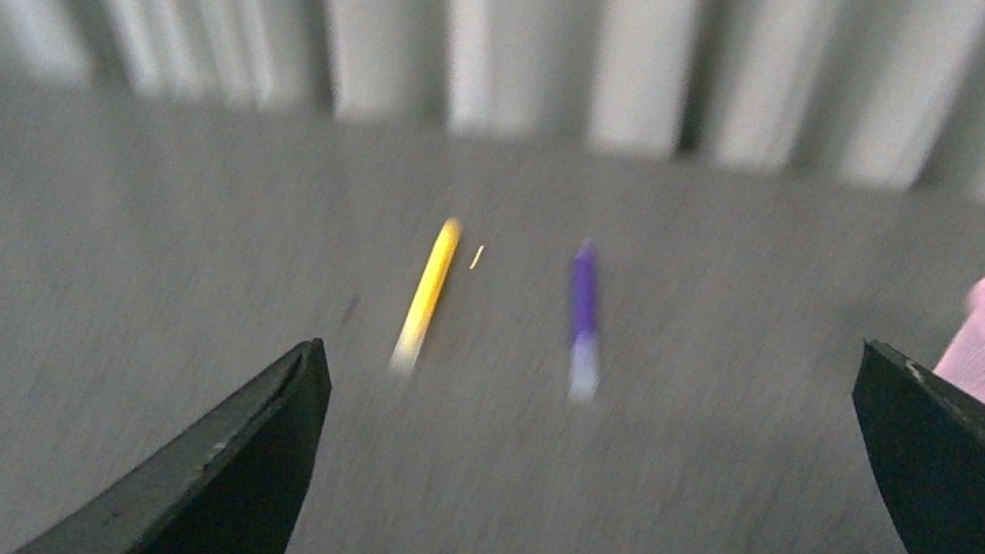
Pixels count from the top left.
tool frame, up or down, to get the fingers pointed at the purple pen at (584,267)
down
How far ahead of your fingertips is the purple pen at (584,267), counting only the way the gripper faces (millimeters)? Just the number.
326
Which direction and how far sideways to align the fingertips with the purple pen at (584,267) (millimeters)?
right by 36
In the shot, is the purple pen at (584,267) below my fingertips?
no
